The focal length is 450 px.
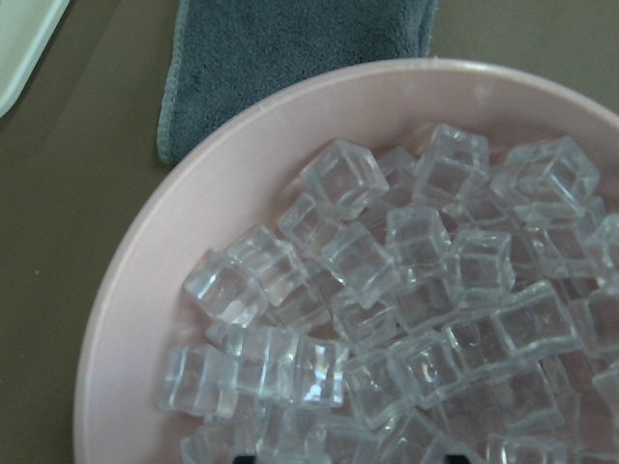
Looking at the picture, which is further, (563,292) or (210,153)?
(563,292)

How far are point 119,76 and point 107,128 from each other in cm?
2.7

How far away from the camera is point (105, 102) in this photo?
0.226 meters

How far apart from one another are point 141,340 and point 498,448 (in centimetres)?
13.7

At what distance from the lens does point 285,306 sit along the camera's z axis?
176 millimetres

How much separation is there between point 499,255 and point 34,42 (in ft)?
0.765

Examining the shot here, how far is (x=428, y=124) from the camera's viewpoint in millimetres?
161

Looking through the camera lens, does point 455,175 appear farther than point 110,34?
No

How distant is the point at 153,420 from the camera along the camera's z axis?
0.154 m

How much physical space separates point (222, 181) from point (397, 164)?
66mm

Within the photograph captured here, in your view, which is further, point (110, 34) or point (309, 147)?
point (110, 34)

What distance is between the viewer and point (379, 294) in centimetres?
16.9

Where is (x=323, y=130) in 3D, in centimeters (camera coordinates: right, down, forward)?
(0.5, -3.5, 15.8)

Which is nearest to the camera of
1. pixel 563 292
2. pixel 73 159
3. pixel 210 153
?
pixel 210 153

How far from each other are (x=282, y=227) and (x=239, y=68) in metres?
0.094

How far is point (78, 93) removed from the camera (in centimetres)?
22.6

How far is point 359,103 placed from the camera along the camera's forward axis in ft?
0.485

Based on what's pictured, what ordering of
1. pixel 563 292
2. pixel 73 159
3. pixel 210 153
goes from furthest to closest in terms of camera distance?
pixel 73 159, pixel 563 292, pixel 210 153

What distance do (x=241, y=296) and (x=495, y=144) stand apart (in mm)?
109

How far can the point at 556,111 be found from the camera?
138 mm

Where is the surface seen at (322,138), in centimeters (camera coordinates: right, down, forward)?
(0.4, -3.3, 16.3)

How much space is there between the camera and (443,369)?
0.174 m

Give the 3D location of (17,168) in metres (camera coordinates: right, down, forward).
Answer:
(-0.145, -0.031, 0.221)
